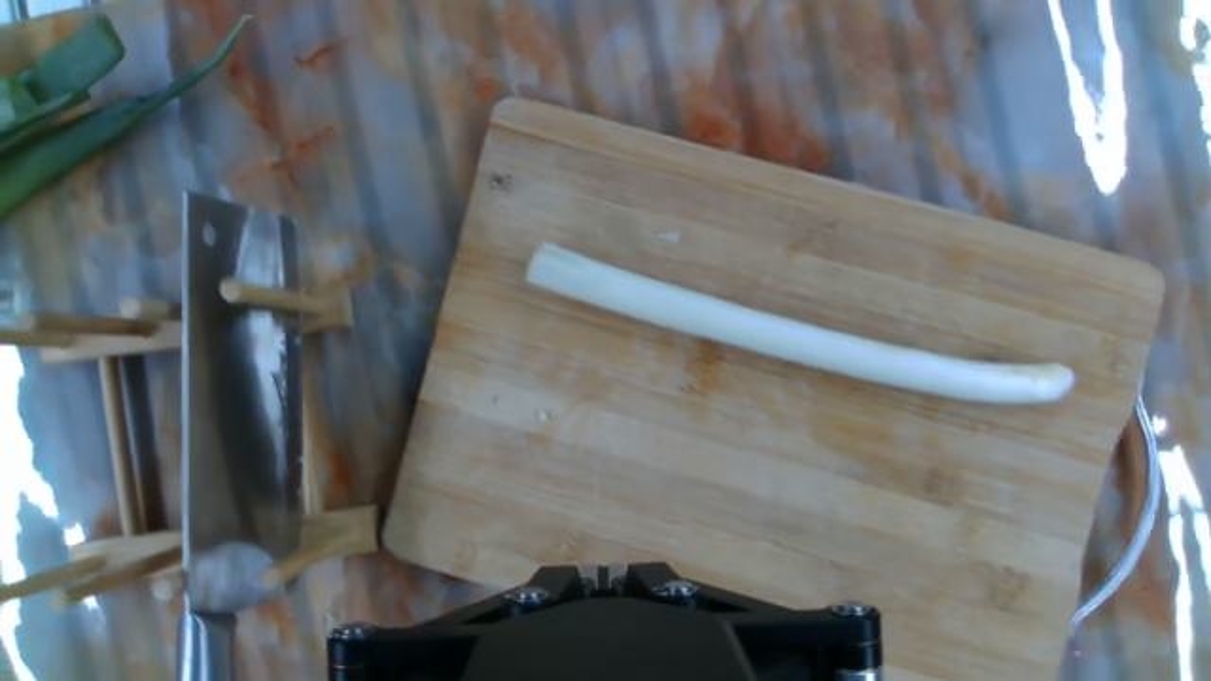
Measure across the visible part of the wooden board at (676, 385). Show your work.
Actual span ≈ 33.1 cm
Opposite edges: (440, 324), (1095, 494)
Span in the image = √((1095 − 440)² + (494 − 324)²) = 677 px
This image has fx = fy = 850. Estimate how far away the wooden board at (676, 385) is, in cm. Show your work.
Depth = focal length × actual span ÷ span in the image = 850 × 33.1 ÷ 677 = 41.6 cm
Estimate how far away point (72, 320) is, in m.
0.372
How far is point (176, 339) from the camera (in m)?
0.436
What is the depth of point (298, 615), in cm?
44.6
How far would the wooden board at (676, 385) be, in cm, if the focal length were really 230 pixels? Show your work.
Depth = focal length × actual span ÷ span in the image = 230 × 33.1 ÷ 677 = 11.2 cm
